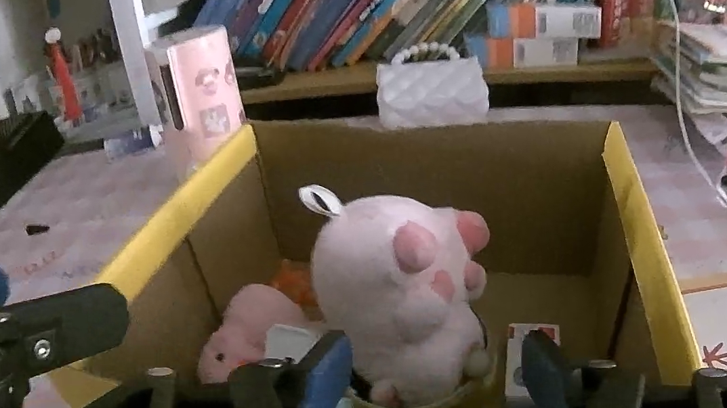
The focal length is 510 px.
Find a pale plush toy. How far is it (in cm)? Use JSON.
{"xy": [396, 279], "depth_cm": 20.5}
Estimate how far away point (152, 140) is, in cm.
60.3
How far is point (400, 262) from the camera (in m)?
0.203
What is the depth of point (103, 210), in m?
0.483
